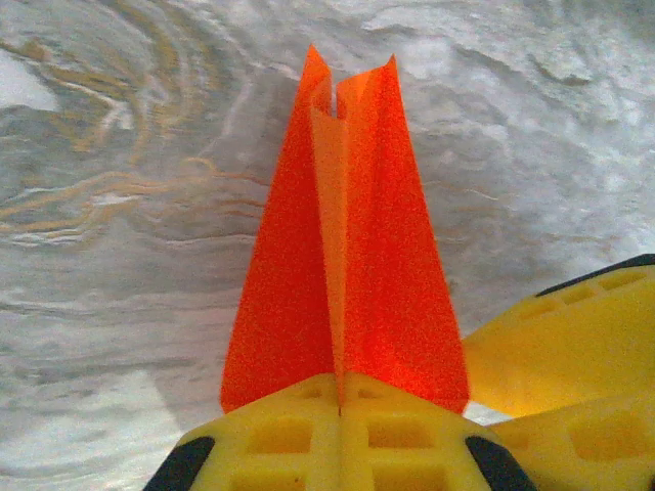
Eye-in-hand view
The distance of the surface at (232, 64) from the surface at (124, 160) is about 4.3 centimeters.
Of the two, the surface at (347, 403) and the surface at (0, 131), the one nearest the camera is the surface at (347, 403).
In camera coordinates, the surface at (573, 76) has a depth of 18.3 centimeters.
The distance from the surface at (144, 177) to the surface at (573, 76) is 18.8 centimeters.
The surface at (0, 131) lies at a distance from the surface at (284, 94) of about 7.6 centimeters.
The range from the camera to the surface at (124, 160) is 11.1 centimeters.
